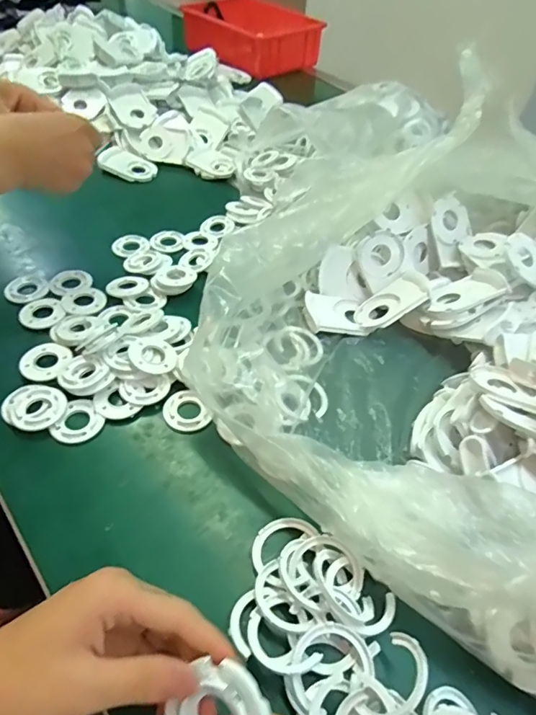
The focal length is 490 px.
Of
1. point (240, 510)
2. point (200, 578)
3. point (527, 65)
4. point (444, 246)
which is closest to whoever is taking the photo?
point (200, 578)

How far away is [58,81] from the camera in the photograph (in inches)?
30.81

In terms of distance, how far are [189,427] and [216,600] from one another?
146 mm

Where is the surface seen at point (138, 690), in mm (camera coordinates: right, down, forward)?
(-63, 162, 237)

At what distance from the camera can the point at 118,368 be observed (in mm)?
443

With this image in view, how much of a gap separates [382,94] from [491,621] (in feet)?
2.432

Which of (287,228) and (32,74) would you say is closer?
(287,228)

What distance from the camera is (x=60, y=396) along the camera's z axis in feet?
1.404

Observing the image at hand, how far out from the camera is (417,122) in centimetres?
71.0

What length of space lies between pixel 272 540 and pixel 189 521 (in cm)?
6.5

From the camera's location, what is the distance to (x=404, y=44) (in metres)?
1.562

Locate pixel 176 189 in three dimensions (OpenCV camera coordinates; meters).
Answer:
(-0.138, -0.255, 0.737)

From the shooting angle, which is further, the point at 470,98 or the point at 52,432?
the point at 470,98

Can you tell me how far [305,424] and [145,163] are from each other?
53.6cm

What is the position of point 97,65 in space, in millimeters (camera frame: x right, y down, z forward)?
(-290, -496, 830)

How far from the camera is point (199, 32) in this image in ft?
3.824

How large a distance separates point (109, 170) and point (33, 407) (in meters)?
0.445

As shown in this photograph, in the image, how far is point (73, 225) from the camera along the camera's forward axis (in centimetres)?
64.5

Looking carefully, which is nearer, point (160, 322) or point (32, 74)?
point (160, 322)

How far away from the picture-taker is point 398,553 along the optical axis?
1.011 feet

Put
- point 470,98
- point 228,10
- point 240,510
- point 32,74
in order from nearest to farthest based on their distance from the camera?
1. point 240,510
2. point 470,98
3. point 32,74
4. point 228,10

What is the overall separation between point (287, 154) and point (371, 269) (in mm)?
300

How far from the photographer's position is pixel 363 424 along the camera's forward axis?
44.7 centimetres
